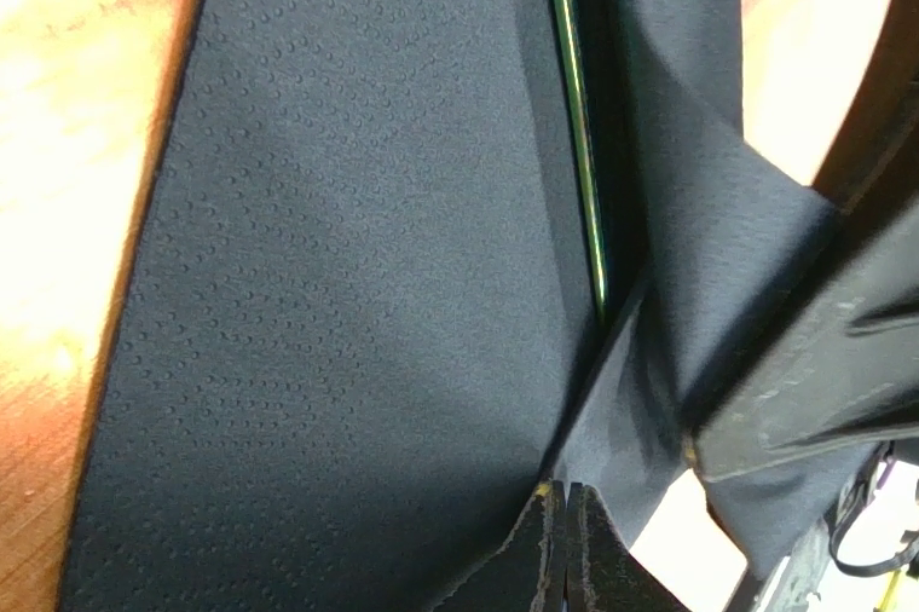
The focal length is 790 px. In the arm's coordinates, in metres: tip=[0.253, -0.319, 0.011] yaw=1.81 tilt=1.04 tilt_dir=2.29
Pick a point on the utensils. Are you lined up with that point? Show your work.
Utensils: at (583, 162)
Where the gripper would land if it went straight down: (565, 504)
Gap right in the image: about 0.005 m
Gap up in the image: about 0.062 m
Image right, in the arm's axes = (cos(yaw), sin(yaw)) = (cos(1.81), sin(1.81)) = (-0.237, 0.972)
Image up, in the arm's axes = (-sin(yaw), cos(yaw)) = (-0.972, -0.237)
Move = gap right * image right + gap up * image up = 0.005 * (-0.237, 0.972) + 0.062 * (-0.972, -0.237) = (-0.061, -0.010) m
New position = tip + move = (0.253, -0.319) + (-0.061, -0.010) = (0.192, -0.329) m
Length of the move = sqrt((-0.061)^2 + (-0.010)^2) = 0.062 m
Lined up (within 0.02 m)? 0.062 >= 0.02, so no
